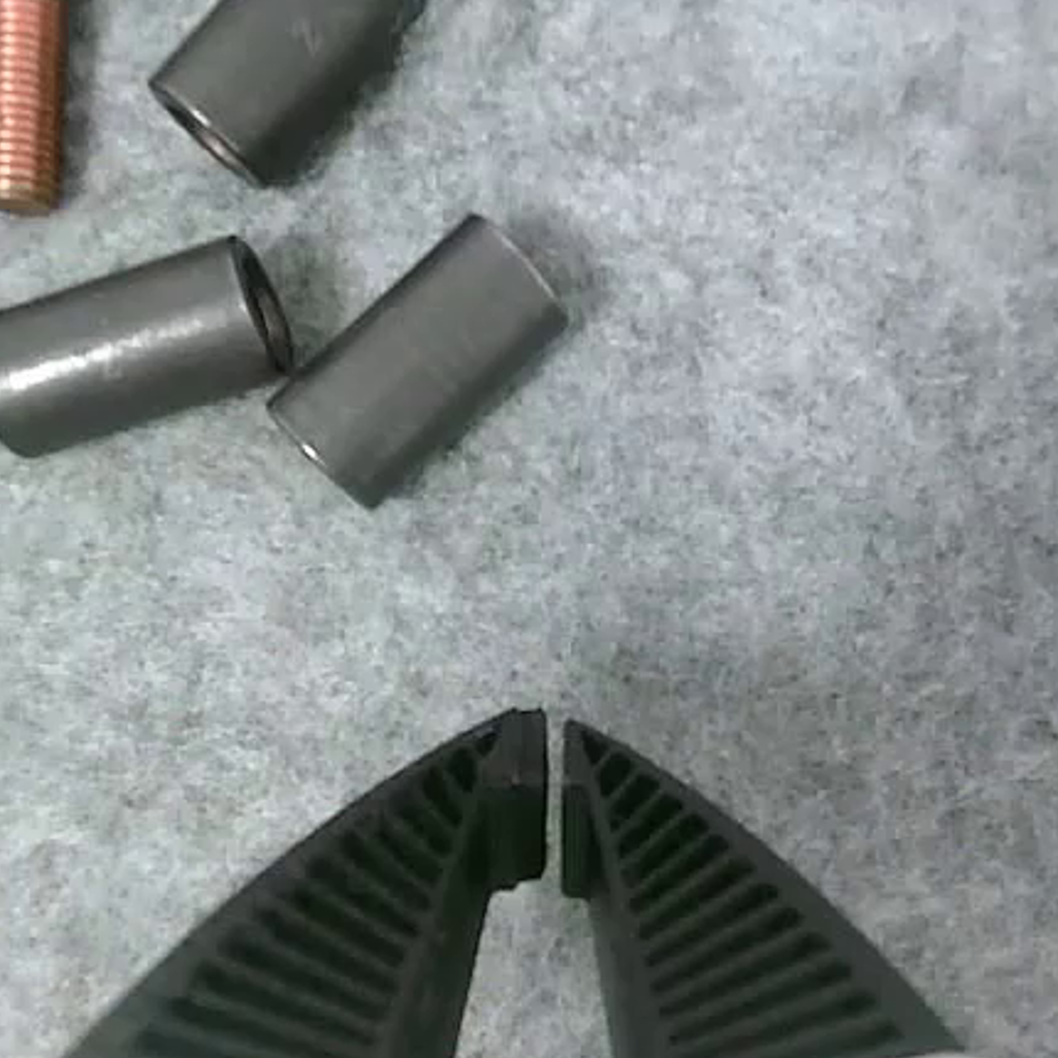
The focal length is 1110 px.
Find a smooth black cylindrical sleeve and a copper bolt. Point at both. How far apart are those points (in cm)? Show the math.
Smooth black cylindrical sleeve: at (183, 330), depth ≈ 12.8 cm
Copper bolt: at (18, 126), depth ≈ 13.9 cm
Difference in the image plane ≈ 3.6 cm
Depth difference = 13.9 − 12.8 = 1.1 cm
Straight-line distance = √(difference in the image plane² + depth difference²) = √(3.6² + 1.1²) = 3.8 cm
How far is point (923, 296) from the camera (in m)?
0.141
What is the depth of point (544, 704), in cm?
13.7
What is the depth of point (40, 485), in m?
0.141
